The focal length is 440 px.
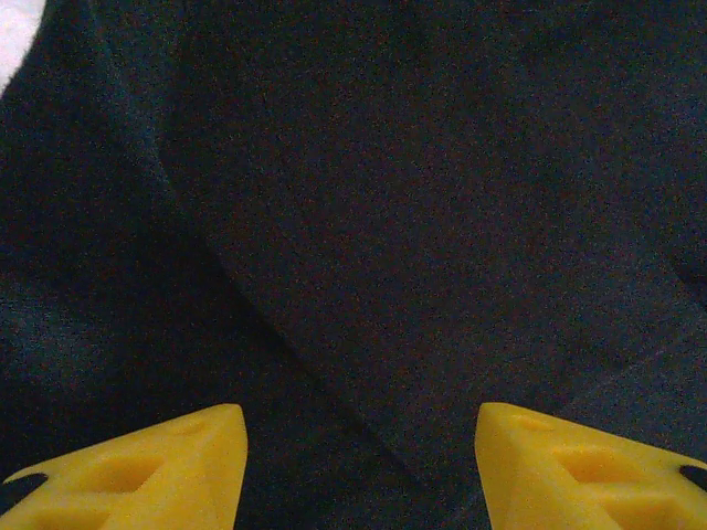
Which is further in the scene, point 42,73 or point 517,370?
point 517,370

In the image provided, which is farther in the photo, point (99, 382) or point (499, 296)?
point (499, 296)

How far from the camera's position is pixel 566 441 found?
7.2 centimetres

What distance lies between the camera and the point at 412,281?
132 mm

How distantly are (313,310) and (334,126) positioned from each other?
1.96 inches

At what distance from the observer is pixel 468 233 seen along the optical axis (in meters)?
0.138

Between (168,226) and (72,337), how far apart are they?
3.2 cm

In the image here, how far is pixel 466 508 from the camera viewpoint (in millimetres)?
154

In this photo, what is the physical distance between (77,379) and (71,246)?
0.030 metres

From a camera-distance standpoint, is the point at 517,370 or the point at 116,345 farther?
the point at 517,370

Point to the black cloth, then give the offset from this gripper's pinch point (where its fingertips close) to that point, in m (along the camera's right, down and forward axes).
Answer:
(420, 221), offset (0.018, -0.048, 0.036)

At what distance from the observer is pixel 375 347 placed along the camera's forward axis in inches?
5.10

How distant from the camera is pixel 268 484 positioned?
0.400 feet

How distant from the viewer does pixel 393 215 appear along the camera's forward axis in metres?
0.126

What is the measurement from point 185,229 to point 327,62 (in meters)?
0.056

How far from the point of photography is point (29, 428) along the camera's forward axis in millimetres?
96

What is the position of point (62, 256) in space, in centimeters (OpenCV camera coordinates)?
(-6.3, -0.2, 9.3)

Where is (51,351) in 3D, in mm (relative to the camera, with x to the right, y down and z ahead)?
(-67, 19, 95)
